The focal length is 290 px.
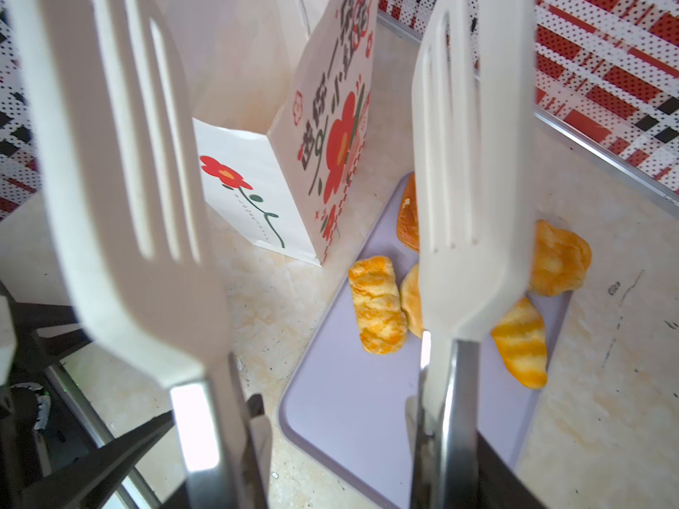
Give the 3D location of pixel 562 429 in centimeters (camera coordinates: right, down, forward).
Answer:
(26.5, 19.4, 33.6)

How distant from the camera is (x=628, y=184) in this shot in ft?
1.36

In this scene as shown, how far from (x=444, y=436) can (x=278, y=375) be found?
0.34m

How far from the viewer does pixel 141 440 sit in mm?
191

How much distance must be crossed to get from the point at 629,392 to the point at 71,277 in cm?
51.7

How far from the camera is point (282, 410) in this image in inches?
13.93

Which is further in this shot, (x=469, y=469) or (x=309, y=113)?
(x=309, y=113)

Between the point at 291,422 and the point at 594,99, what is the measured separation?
2.014ft

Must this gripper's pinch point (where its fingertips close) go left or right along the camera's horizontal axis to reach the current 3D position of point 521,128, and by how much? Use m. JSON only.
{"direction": "right", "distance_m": 0.033}

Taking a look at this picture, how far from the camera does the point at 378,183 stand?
430mm

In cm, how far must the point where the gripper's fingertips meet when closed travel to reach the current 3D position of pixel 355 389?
28.3

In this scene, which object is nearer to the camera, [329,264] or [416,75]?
[416,75]

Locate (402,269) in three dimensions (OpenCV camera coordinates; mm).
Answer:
(88, 18, 392)

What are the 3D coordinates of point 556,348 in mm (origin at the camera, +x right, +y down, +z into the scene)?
(276, 111, 358)

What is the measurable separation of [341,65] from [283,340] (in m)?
0.30

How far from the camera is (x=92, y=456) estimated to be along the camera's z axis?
0.17m

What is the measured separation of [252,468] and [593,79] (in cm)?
59.4

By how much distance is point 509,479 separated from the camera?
5.8cm

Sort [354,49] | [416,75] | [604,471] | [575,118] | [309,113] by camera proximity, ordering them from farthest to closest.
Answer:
[575,118], [604,471], [354,49], [309,113], [416,75]

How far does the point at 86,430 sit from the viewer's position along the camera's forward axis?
1.172ft

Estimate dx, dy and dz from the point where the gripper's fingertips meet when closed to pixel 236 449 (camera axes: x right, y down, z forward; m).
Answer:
(-0.020, -0.015, -0.042)

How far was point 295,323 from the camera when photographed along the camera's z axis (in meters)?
0.38

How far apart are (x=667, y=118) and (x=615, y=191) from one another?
105mm

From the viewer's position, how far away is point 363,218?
1.368ft

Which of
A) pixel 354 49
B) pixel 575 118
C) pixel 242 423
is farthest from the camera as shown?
pixel 575 118

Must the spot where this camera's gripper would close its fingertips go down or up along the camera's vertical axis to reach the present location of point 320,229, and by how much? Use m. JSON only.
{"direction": "up", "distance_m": 0.075}
